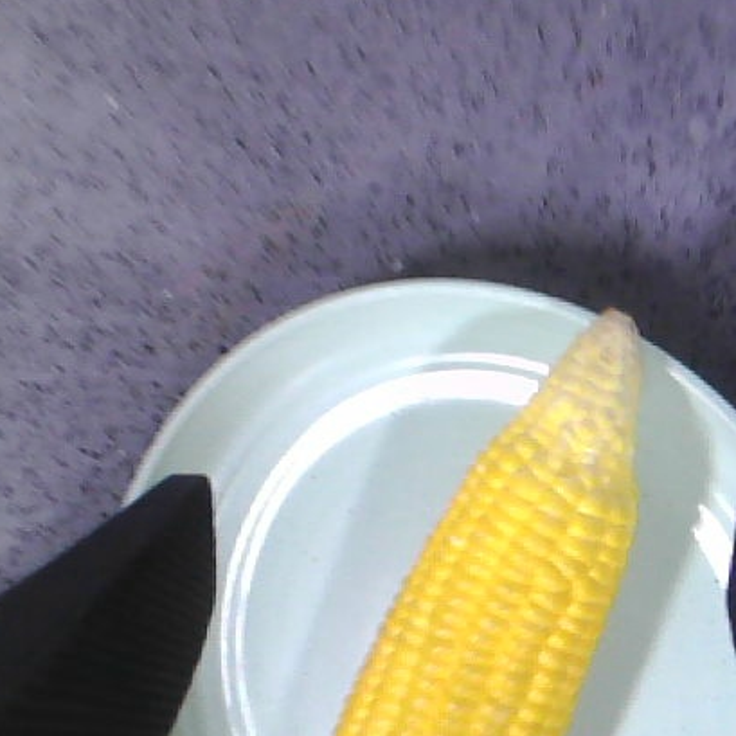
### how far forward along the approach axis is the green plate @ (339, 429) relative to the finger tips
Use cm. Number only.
10.9

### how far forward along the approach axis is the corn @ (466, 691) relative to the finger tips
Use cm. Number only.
3.7

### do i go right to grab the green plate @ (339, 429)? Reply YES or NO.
NO

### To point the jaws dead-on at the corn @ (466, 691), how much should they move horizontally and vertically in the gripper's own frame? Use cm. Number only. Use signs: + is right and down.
(-0.3, 6.0)

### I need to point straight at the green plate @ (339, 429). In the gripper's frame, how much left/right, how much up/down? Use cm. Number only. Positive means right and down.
(-3.7, 4.0)

